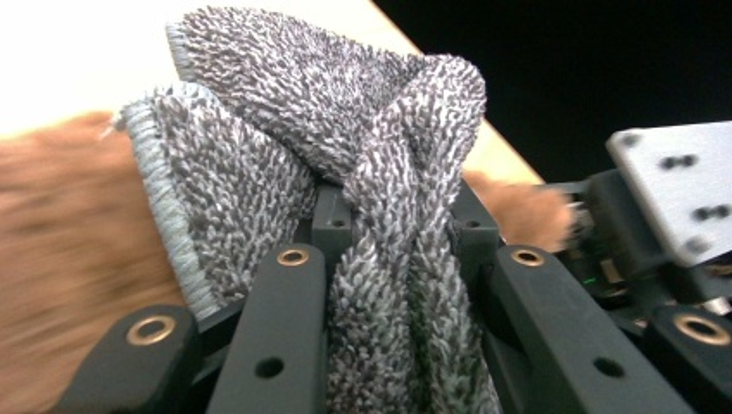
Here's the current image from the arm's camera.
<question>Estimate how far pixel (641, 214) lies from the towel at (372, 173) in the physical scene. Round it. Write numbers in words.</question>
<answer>twelve centimetres</answer>
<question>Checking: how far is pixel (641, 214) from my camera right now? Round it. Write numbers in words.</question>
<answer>fourteen centimetres</answer>
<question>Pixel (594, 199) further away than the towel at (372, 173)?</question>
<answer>yes</answer>
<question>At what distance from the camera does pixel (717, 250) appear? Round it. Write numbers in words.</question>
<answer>twelve centimetres</answer>
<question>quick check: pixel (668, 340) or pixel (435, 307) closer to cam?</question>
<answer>pixel (668, 340)</answer>
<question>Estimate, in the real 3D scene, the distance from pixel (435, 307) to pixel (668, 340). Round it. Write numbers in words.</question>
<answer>four centimetres</answer>
